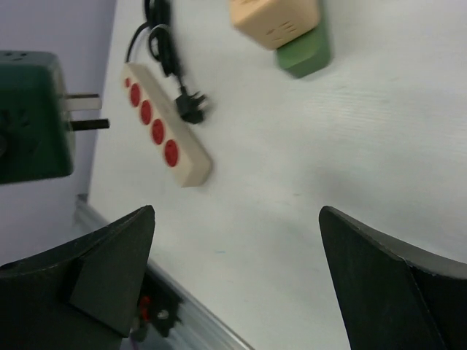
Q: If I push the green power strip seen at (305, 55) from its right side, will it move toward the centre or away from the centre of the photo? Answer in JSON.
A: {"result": "toward the centre"}
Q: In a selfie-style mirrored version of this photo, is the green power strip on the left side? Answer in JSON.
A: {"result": "yes"}
